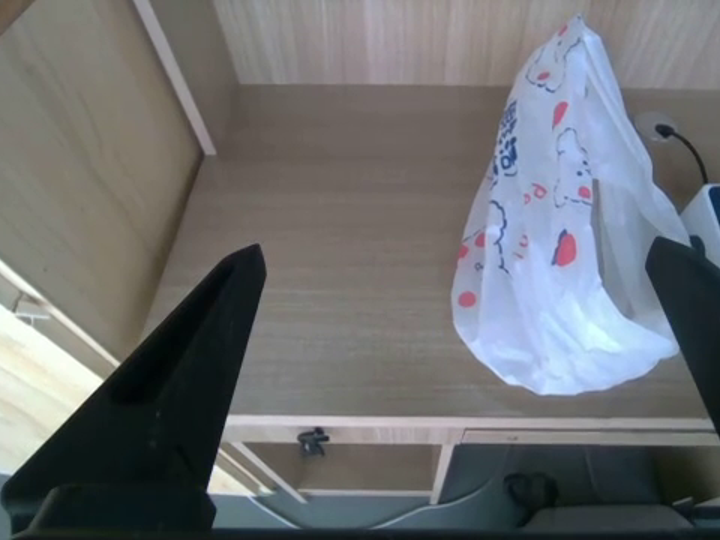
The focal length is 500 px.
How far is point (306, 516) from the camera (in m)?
1.059
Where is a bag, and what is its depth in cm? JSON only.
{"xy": [560, 321], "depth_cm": 38.6}
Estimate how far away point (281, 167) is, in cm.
61.2
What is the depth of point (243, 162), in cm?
61.6
